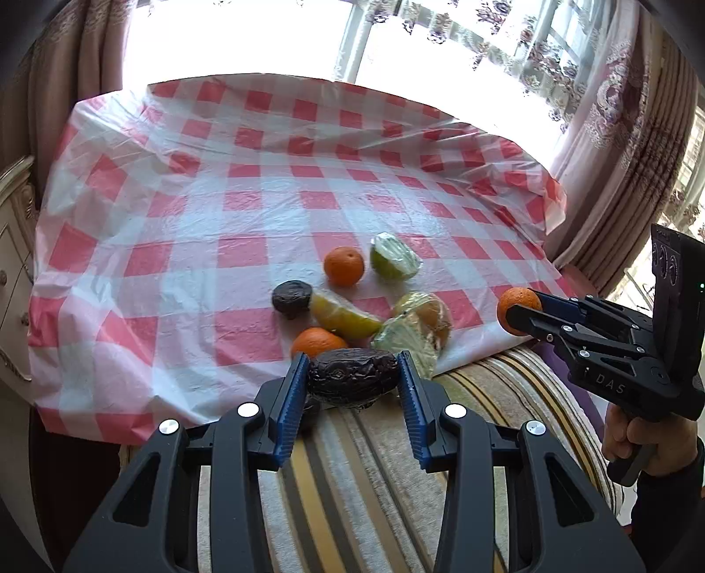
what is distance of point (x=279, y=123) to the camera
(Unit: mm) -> 490 mm from the camera.
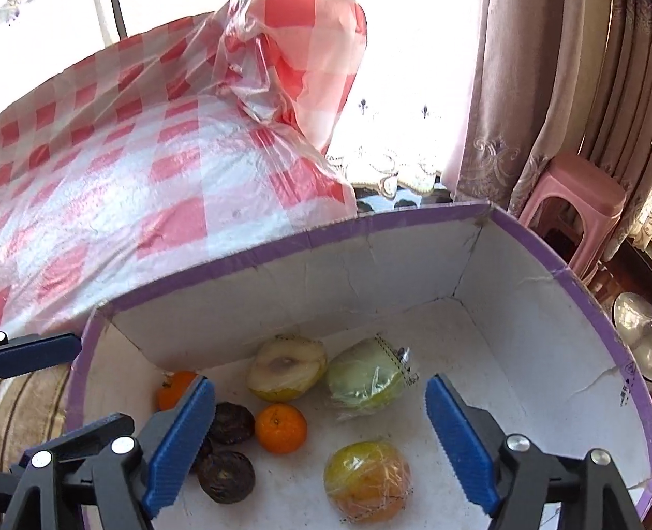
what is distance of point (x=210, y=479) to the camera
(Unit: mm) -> 171 mm from the camera.
